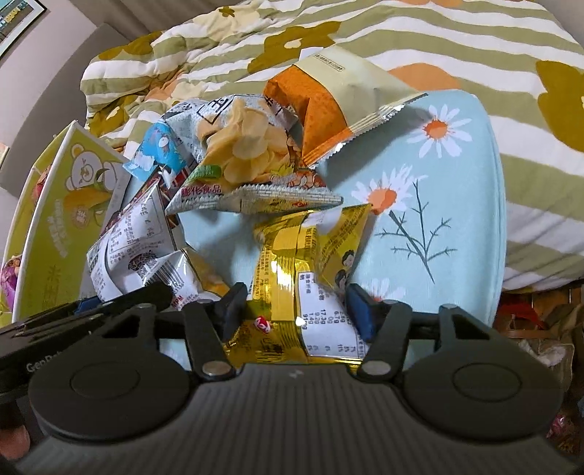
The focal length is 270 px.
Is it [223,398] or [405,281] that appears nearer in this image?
[223,398]

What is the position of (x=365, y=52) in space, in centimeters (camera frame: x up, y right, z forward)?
(35.4, 14.6, 46.6)

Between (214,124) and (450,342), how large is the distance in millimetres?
183

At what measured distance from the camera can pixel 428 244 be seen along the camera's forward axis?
0.521 feet

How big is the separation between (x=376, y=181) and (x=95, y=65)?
1118 millimetres

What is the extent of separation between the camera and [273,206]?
187 millimetres

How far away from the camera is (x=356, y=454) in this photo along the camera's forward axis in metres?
0.033

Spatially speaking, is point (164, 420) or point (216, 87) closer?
point (164, 420)

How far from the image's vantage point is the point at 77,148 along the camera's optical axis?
24.7 cm

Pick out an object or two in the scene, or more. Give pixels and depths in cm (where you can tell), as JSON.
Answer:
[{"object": "yellow chip bag", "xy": [248, 146], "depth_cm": 16.5}, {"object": "gold foil bag", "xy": [310, 270]}]

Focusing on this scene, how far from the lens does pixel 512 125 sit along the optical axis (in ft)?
1.001

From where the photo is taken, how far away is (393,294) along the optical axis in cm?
15.8

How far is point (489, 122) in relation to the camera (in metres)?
0.158

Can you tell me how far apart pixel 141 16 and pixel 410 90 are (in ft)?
5.598

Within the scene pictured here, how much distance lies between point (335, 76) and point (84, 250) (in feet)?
1.090

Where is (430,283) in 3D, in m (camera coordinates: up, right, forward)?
(-0.036, 0.083, 0.150)

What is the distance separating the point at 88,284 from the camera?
26.4cm

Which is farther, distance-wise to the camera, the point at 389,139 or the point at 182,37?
the point at 182,37
